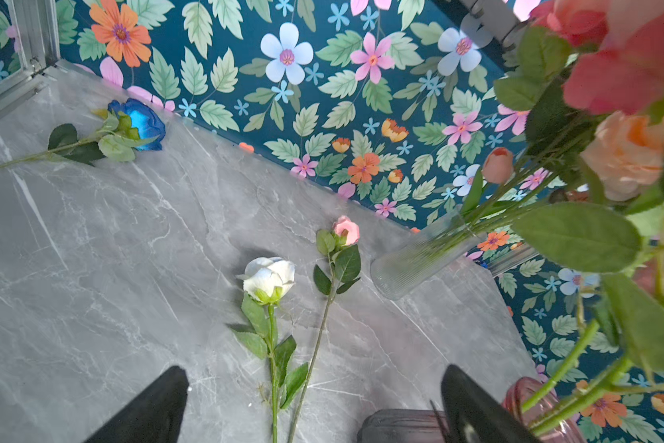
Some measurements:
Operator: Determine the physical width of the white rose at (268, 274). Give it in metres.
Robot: Roughly 0.063 m.
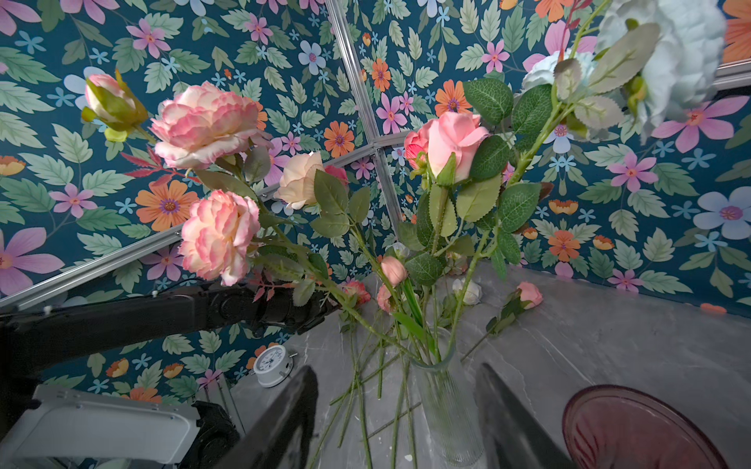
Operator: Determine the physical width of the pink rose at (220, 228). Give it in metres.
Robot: Roughly 0.048 m.
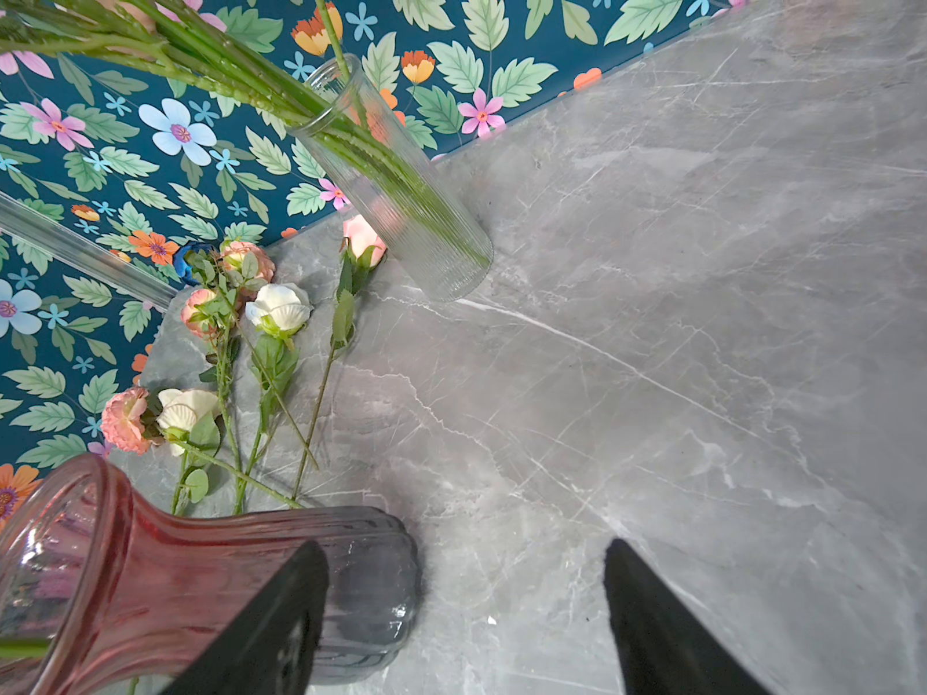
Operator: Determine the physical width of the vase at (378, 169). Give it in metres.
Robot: Roughly 0.070 m.
